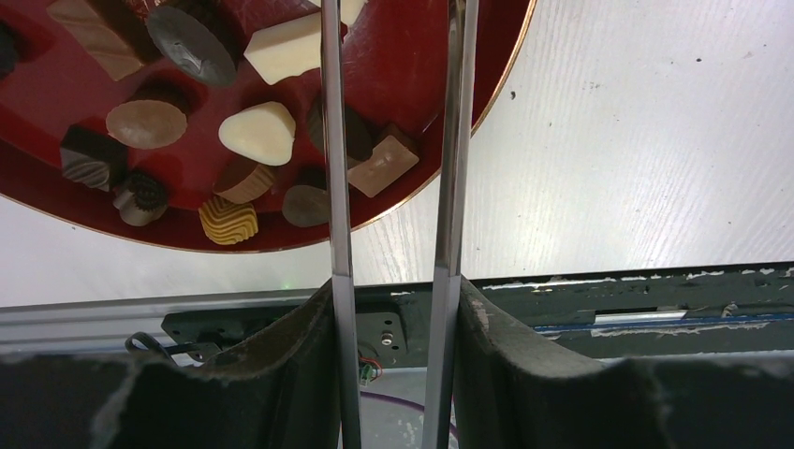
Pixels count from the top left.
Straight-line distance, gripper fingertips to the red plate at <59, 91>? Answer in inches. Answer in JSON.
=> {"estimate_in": 7.6}
